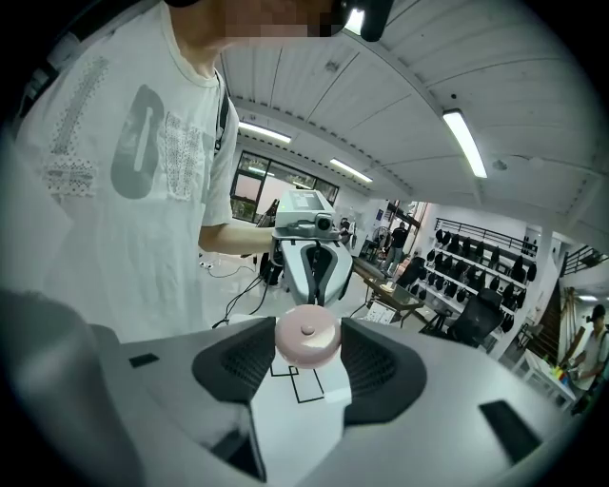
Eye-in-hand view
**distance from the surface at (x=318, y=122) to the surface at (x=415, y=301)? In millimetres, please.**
3270 millimetres

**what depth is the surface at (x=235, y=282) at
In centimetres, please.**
194.9 centimetres

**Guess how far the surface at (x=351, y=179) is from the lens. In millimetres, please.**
4700 millimetres

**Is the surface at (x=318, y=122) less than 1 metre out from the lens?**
no

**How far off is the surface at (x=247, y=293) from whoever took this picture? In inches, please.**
70.6 inches

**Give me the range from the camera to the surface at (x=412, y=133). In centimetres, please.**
154.3 centimetres

